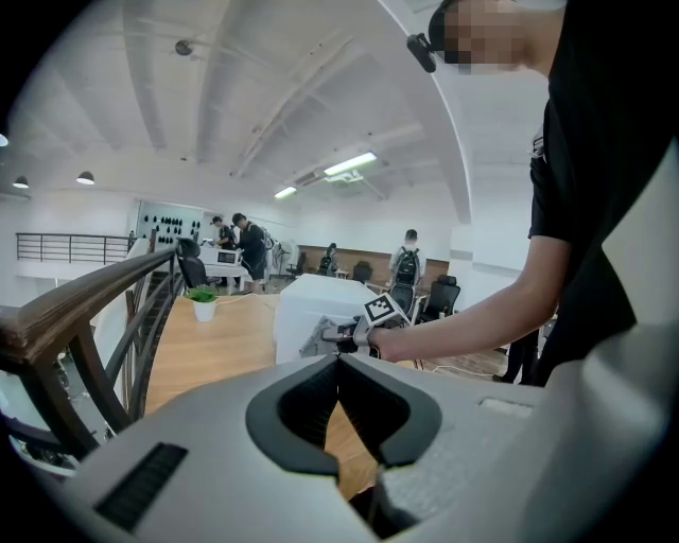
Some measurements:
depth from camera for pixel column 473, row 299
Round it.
~8 ft
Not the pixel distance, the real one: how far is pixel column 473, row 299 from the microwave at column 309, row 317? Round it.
~10 ft
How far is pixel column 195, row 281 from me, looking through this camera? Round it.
~4 ft
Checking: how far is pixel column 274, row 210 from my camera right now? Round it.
~19 ft
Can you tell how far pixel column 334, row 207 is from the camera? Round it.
~16 ft
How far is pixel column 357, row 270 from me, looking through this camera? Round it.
~14 ft
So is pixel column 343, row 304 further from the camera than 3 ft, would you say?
no
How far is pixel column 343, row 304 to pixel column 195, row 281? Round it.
~5 ft
